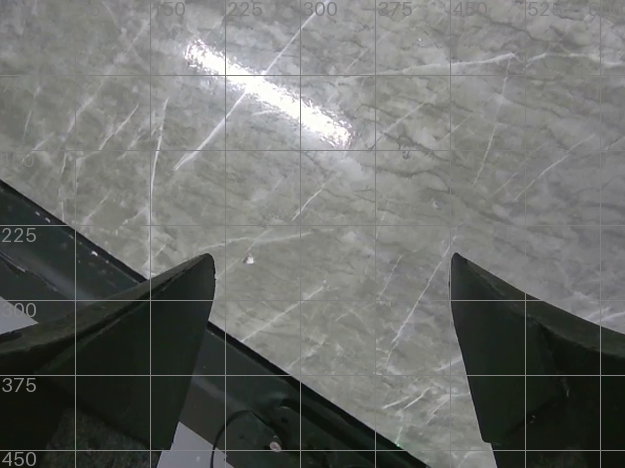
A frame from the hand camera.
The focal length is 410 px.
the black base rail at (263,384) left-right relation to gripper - Left.
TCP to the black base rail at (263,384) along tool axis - 0.024 m.
